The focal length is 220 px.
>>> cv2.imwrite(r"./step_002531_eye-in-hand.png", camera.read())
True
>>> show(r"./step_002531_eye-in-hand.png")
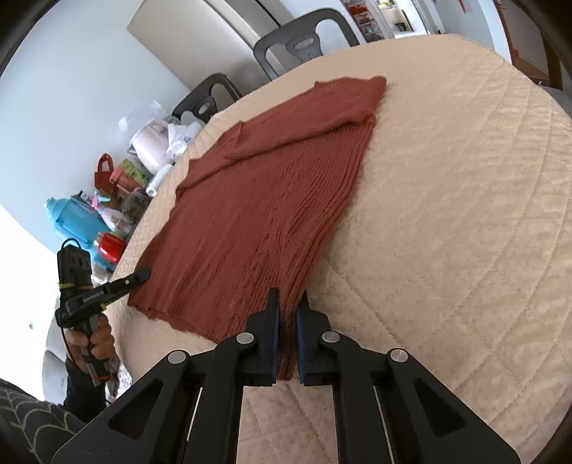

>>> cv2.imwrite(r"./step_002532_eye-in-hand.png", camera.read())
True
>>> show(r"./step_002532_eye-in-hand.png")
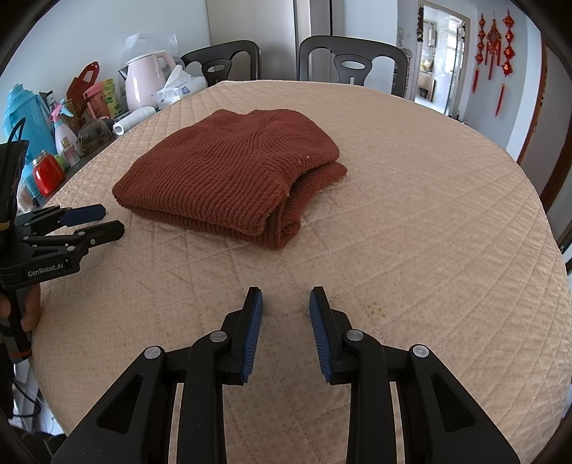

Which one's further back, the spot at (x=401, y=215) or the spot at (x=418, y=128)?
I'd go with the spot at (x=418, y=128).
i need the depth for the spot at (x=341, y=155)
Estimated at 22.9 centimeters.
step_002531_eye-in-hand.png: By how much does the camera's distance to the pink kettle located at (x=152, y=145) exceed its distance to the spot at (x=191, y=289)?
By about 47.8 centimeters.
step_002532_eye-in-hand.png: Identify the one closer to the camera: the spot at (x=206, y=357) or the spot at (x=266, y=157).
It's the spot at (x=206, y=357).
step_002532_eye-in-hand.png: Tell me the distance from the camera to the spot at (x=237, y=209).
About 12.7 centimeters from the camera.
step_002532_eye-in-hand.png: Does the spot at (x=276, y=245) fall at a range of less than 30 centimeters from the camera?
Yep
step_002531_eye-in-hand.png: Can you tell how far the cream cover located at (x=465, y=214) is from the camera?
Depth: 9.3 centimeters.
